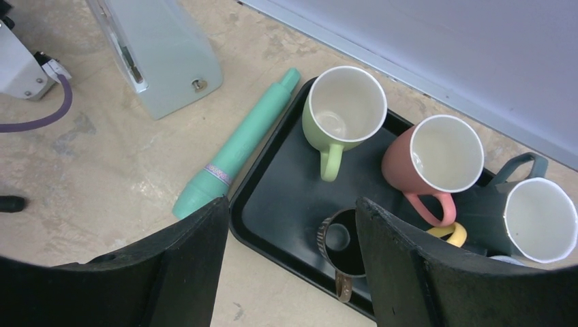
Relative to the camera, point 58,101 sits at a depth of 0.36 m.
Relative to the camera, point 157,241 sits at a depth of 0.09 m.
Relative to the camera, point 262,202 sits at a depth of 0.37 m.
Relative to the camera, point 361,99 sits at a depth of 0.34 m.
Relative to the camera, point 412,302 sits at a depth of 0.08 m.
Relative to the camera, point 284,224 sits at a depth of 0.37 m.
